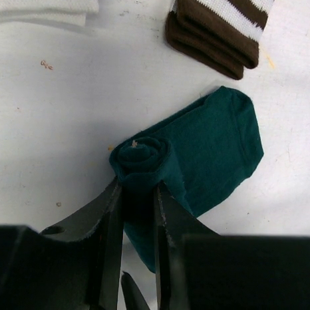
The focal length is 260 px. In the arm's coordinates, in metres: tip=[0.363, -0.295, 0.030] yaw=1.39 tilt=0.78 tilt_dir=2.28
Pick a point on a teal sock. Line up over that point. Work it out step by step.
Teal sock: at (218, 144)
Spot straight below the gripper: (140, 183)
Error right in the image ≈ 0.071 m
Error up in the image ≈ 0.011 m
Image right, in the arm's axes = (cos(yaw), sin(yaw)) = (cos(1.39), sin(1.39)) = (0.180, 0.984)
Image up, in the arm's axes = (-sin(yaw), cos(yaw)) = (-0.984, 0.180)
Move = error right · image right + error up · image up = 0.071 · (0.180, 0.984) + 0.011 · (-0.984, 0.180) = (0.002, 0.072) m
Target = tip + move = (0.363, -0.295) + (0.002, 0.072) = (0.365, -0.223) m
Length of the move = √(0.002² + 0.072²) = 0.072 m
Lined up before moving (within 0.02 m)? 0.072 ≥ 0.02, so no
